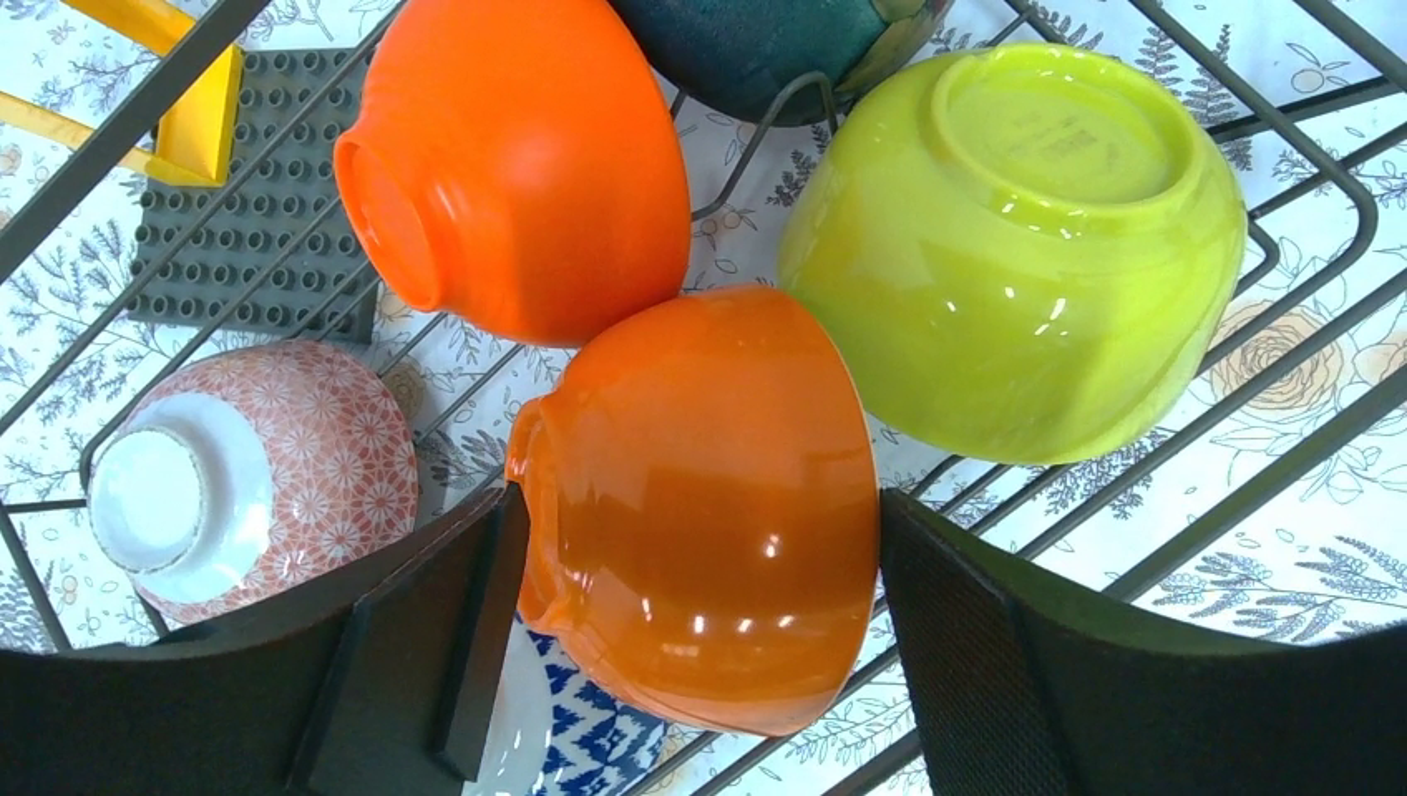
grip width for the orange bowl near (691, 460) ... 6.7 cm
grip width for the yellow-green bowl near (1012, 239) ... 9.5 cm
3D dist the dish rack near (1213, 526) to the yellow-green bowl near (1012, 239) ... 6.4 cm
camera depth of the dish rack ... 12.6 cm
